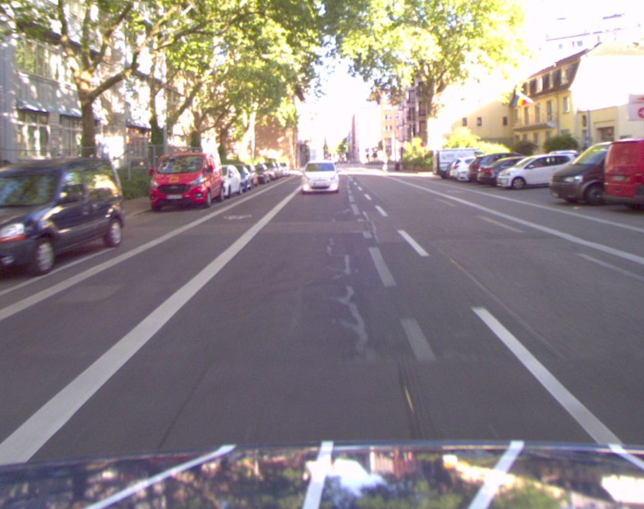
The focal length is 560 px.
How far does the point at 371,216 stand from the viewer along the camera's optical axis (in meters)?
15.0

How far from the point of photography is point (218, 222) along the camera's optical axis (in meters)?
15.7

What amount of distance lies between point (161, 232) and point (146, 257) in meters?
3.80

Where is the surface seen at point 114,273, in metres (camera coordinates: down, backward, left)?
(0.24, -9.07, 3.26)

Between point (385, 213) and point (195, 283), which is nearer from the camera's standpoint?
point (195, 283)

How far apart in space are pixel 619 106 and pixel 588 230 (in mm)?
39656

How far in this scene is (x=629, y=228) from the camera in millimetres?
12196

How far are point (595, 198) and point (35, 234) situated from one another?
48.0 feet

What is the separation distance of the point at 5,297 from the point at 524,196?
59.1ft

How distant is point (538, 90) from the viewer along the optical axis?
60.8 meters

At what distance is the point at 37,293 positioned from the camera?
7.91 meters

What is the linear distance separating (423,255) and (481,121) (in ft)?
215

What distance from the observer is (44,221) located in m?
8.49

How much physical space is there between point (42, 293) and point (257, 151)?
2550 inches

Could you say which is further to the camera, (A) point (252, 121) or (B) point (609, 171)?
(A) point (252, 121)

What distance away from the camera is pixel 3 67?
2310 centimetres

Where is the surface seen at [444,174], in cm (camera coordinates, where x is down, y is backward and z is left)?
(-574, -3846, -854)

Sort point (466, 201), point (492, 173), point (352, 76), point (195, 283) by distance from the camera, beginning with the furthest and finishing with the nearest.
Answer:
point (352, 76) → point (492, 173) → point (466, 201) → point (195, 283)

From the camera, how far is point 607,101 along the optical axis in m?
46.8

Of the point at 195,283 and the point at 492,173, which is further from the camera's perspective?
the point at 492,173

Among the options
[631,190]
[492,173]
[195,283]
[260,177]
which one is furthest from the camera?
[260,177]

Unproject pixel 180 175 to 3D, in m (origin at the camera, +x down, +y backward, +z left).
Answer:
(-2.73, -18.83, 4.76)

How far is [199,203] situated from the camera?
18.7 metres
